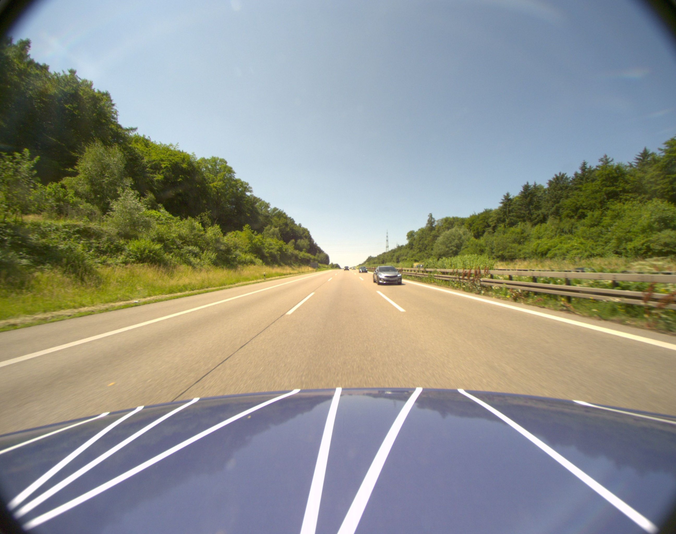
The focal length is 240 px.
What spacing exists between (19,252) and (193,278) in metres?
9.14

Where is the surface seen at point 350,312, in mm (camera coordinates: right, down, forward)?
(405, 1525, 8515)

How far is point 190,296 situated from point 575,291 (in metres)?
17.3

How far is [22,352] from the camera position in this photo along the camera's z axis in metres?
5.12

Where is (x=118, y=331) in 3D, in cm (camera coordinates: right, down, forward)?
(-617, 172, 664)

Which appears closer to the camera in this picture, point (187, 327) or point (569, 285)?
point (187, 327)

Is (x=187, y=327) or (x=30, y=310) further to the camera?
(x=30, y=310)

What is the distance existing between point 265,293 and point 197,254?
16.4m

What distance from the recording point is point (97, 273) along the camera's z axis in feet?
44.1

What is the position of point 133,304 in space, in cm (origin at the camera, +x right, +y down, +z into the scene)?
(-926, 159, 1070)

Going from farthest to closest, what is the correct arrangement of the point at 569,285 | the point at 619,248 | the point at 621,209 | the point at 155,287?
the point at 621,209 → the point at 619,248 → the point at 155,287 → the point at 569,285

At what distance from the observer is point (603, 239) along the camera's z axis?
37.0m

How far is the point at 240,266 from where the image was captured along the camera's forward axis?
1274 inches

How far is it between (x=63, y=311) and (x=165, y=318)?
538cm

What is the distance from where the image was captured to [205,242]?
31107mm

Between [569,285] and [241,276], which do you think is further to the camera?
[241,276]

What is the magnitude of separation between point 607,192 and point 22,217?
258 feet

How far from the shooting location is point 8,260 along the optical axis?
32.5 feet

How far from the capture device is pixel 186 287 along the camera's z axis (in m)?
17.5

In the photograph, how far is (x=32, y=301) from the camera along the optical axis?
9537 millimetres

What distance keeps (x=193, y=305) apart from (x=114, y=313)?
8.77 ft

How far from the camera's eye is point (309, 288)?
17807mm

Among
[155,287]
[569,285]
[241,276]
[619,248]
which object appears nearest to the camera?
[569,285]
